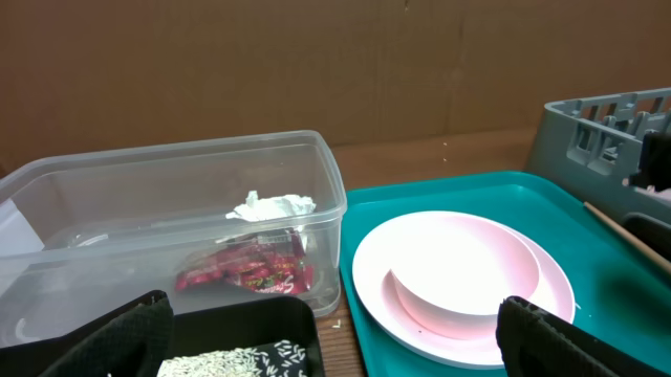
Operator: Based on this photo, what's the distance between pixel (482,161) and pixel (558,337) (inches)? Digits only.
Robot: 20.6
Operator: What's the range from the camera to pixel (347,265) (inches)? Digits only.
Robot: 13.9
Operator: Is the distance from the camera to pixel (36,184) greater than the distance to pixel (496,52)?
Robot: No
